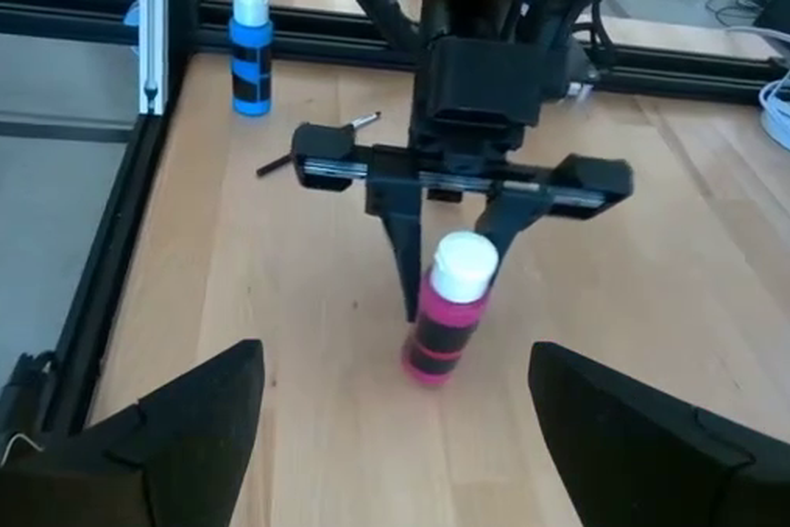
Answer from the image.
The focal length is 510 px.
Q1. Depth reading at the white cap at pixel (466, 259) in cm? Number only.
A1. 22.4

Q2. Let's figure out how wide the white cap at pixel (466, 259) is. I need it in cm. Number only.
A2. 2.6

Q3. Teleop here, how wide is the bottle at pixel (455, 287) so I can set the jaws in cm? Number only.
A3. 3.0

